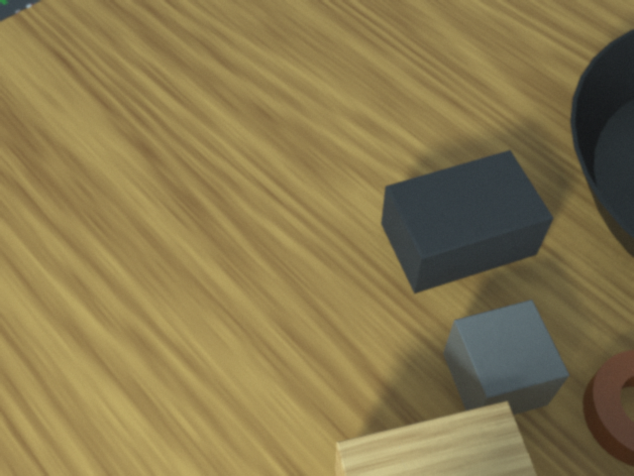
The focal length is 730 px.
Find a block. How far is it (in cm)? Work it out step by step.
Pixel: (504, 359)
Edges: (485, 312), (525, 411)
Span in the image = sqrt((525 - 485)**2 + (411 - 312)**2) = 107 px
Real span ~ 6.0 cm
Distance from the camera = focal length * real span / span in the image = 730 * 6.0 / 107 = 40.9 cm
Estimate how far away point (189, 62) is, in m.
0.56
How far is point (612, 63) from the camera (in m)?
0.50
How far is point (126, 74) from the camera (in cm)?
55.0
